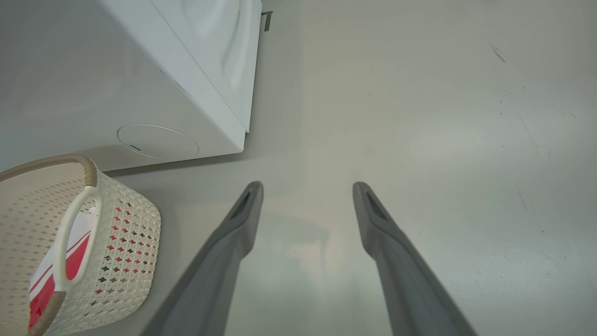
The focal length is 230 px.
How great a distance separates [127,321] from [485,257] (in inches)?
20.70

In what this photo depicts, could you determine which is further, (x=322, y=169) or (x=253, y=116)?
(x=253, y=116)

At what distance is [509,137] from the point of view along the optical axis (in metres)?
0.324

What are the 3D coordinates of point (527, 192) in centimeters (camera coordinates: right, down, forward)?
(31.3, 0.6, 28.6)

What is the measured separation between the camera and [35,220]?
0.418 m

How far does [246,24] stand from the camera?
49.5cm

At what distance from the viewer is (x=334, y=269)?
311 mm

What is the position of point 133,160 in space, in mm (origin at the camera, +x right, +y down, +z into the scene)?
(-296, -52, 416)

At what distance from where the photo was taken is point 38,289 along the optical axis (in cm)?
30.9

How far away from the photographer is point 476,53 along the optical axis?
0.405 metres

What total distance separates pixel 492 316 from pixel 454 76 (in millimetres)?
386

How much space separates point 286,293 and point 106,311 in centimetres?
24.0

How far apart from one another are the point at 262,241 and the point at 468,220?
0.290 m

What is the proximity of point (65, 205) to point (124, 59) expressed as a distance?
380mm

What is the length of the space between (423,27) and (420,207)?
16.47 inches

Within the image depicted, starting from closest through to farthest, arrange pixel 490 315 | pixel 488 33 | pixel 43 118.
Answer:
pixel 490 315
pixel 43 118
pixel 488 33

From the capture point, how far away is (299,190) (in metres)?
0.375

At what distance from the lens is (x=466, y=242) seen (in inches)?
11.08

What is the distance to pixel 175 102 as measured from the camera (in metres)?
0.282

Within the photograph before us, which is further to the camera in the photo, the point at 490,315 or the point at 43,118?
the point at 43,118

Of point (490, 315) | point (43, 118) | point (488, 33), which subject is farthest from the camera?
point (488, 33)

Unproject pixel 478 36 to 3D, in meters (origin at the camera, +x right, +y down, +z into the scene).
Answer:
(0.367, -0.301, 0.422)

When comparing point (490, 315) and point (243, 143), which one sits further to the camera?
point (243, 143)
